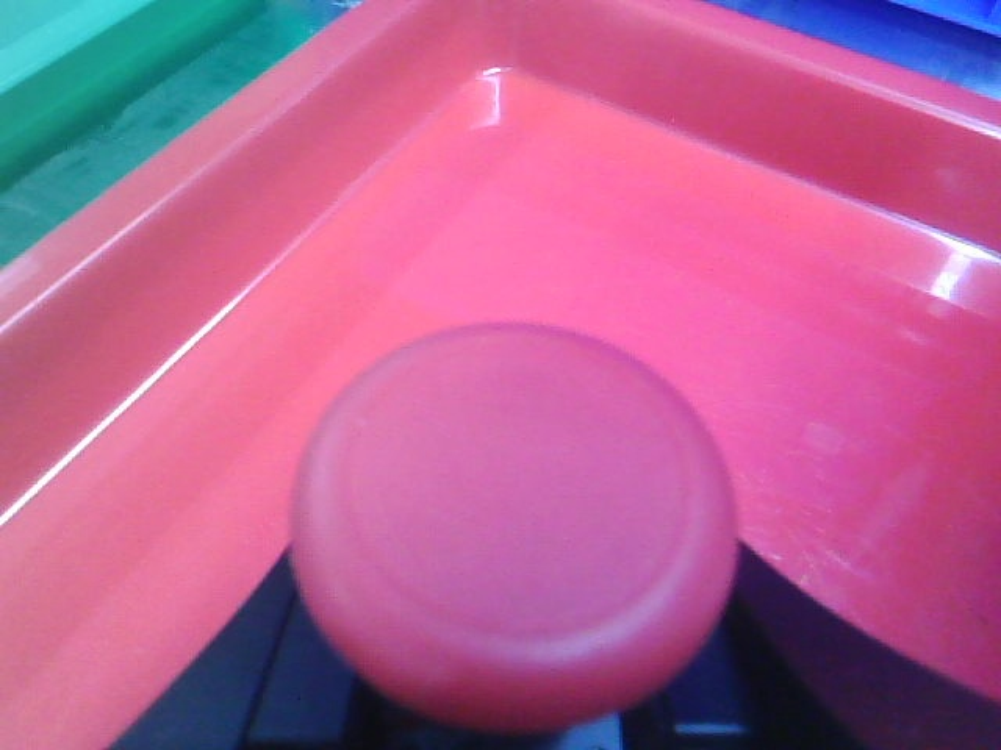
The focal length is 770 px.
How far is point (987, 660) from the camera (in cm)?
14.8
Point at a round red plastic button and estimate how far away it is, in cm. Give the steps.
Location: (513, 516)
Opposite edges: (291, 528), (735, 528)
Apparent size = 735 - 291 = 444 px
Physical size ≈ 4.1 cm
Depth = focal length · physical size / apparent size = 770 · 4.1 / 444 = 7.1 cm
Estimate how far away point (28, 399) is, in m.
0.154
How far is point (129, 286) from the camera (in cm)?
16.6
